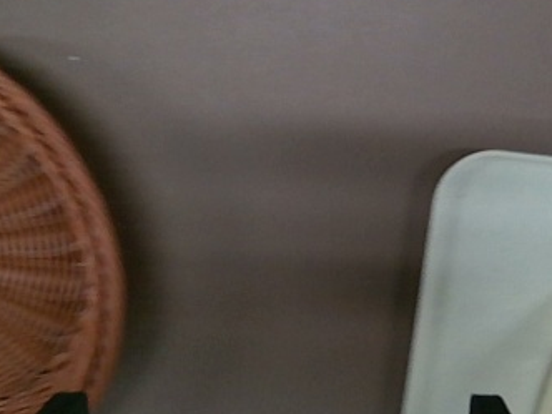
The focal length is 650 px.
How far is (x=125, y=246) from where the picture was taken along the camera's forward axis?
0.418 m

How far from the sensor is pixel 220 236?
409mm

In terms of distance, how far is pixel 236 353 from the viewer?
42.8cm

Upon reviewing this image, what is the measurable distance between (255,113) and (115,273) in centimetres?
12.2

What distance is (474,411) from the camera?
0.138m

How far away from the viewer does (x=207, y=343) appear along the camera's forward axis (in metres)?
0.428

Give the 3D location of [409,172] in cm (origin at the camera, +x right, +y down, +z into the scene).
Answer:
(8.1, -2.1, 38.5)

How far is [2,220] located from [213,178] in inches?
5.19

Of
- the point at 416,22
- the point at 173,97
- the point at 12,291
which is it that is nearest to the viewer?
the point at 416,22

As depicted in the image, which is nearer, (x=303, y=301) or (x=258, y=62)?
(x=258, y=62)

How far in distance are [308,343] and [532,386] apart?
149 mm

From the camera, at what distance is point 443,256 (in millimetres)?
394

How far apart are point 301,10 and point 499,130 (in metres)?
0.136

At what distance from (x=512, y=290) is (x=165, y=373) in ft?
0.764

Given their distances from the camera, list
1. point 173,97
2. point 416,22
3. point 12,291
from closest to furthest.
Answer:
1. point 416,22
2. point 173,97
3. point 12,291

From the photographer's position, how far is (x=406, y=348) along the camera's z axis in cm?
41.4

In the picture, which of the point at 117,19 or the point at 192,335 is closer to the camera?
the point at 117,19

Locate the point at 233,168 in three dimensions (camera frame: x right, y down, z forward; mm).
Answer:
(-25, -23, 398)

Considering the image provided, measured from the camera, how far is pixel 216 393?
17.19 inches

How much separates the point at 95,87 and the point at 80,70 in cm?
1.3

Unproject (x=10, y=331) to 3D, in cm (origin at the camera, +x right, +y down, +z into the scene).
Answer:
(-16.8, 7.9, 42.6)

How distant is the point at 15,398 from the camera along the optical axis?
1.399 ft
